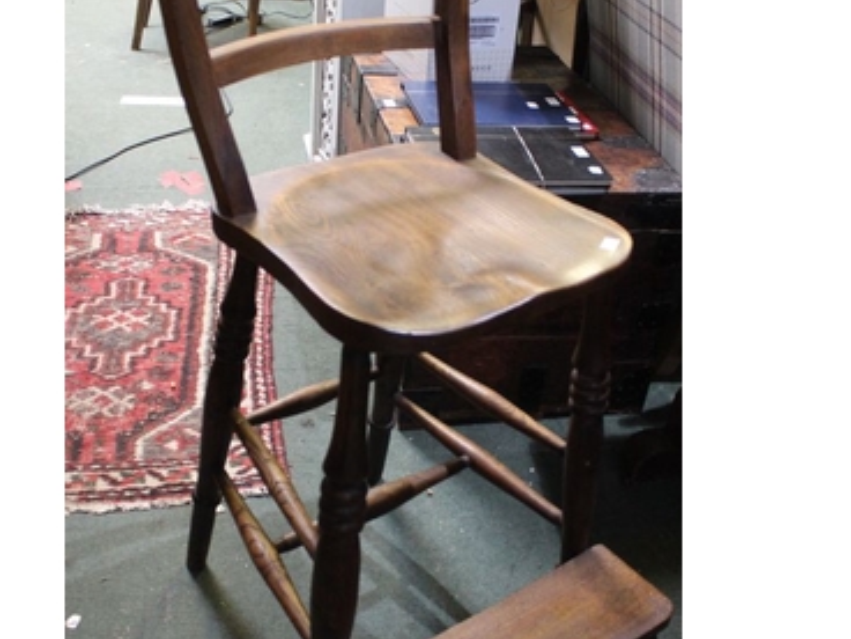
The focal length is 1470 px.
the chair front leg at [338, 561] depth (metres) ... 1.5
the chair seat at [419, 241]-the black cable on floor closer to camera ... chair seat
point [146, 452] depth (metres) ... 2.2
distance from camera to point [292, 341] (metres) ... 2.6
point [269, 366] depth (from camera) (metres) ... 2.5
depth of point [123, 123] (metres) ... 3.5
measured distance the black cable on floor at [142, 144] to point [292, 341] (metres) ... 1.0
